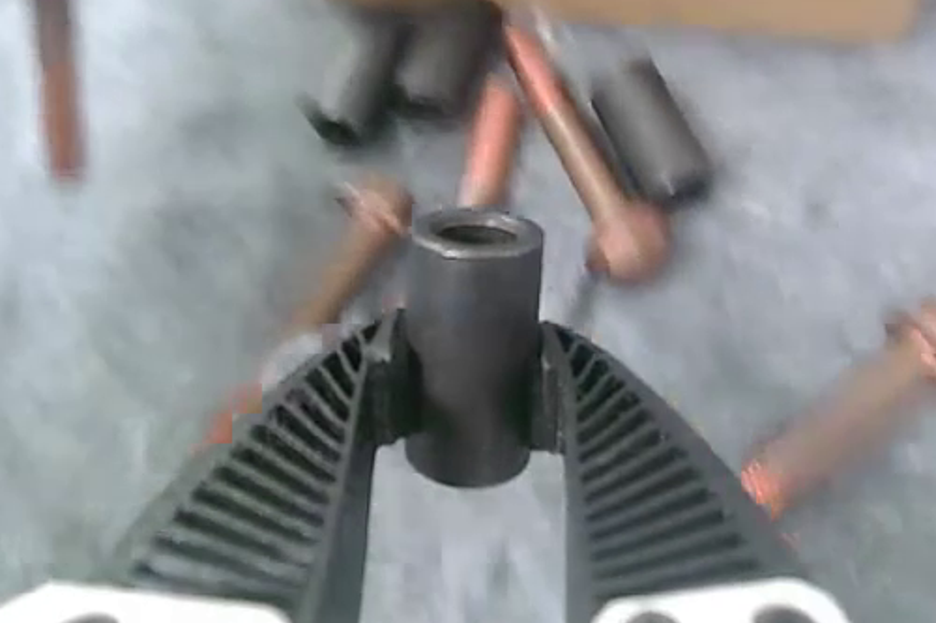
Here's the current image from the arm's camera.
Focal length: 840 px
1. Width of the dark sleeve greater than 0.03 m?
no
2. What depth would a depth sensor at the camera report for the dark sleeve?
0.114 m
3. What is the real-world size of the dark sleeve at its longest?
0.039 m
